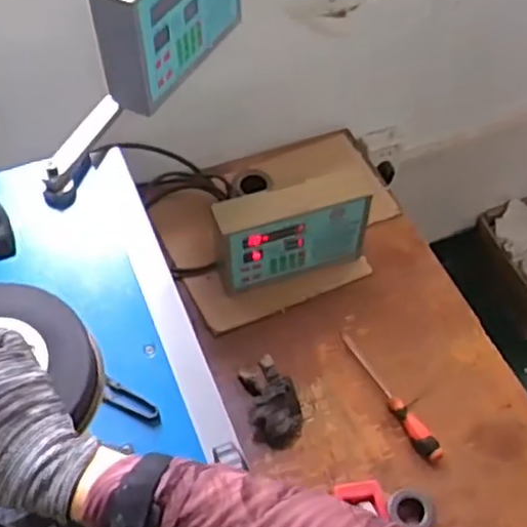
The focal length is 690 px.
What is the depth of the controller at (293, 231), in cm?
102.0
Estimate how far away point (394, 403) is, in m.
0.961
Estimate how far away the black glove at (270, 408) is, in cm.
94.2
